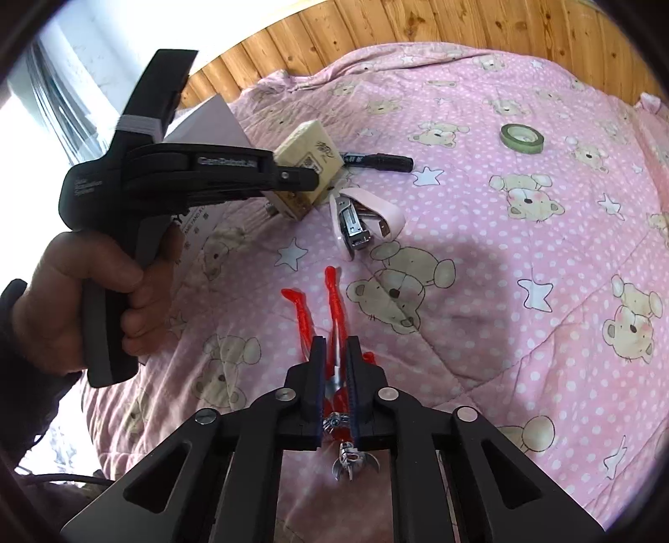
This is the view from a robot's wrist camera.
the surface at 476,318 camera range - 12 cm
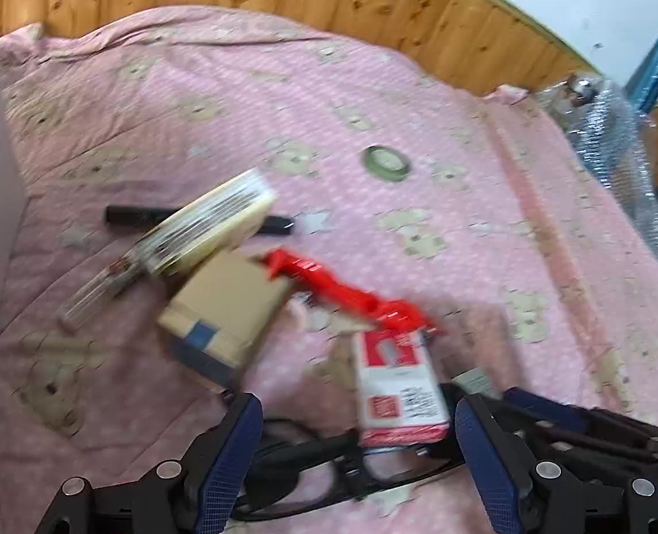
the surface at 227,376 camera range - 14 cm
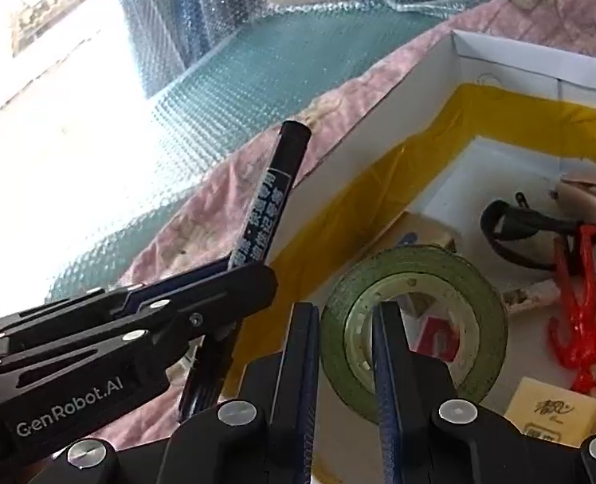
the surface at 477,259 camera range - 35 cm
